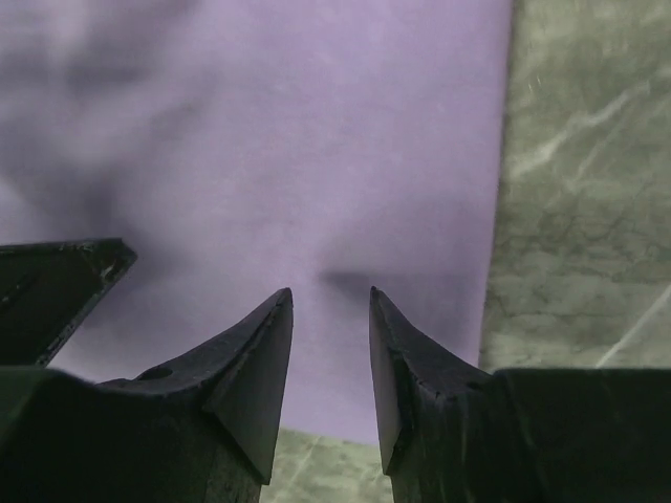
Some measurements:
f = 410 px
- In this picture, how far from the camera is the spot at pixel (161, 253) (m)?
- I'd say 0.20 metres.
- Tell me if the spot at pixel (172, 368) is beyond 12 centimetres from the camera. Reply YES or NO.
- NO
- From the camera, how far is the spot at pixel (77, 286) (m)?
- Close to 0.16 metres.
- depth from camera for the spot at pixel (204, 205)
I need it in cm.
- Estimated at 18 centimetres.
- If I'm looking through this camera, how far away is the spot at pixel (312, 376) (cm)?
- It's roughly 20 centimetres from the lens.
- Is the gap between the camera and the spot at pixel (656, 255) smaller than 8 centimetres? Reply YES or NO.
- NO
